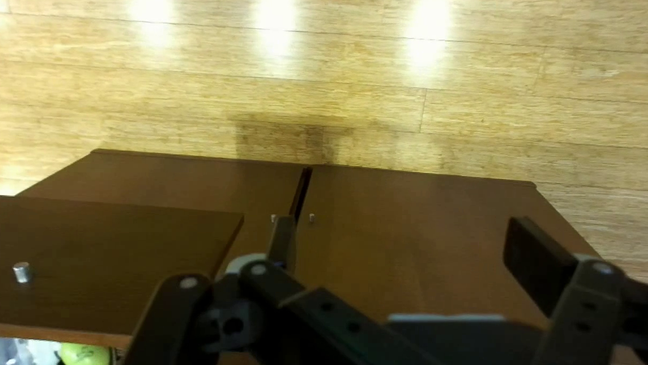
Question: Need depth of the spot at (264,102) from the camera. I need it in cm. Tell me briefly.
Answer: The distance from the camera to the spot at (264,102) is 121.8 cm.

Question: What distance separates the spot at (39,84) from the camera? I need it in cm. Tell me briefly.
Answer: The distance between the lens and the spot at (39,84) is 123.9 cm.

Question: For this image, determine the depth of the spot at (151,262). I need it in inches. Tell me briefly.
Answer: In camera coordinates, the spot at (151,262) has a depth of 16.6 in.

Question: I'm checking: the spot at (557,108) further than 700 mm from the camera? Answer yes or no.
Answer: yes

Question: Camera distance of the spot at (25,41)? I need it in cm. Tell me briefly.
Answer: In camera coordinates, the spot at (25,41) has a depth of 118.8 cm.

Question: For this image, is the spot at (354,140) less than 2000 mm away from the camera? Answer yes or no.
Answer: yes

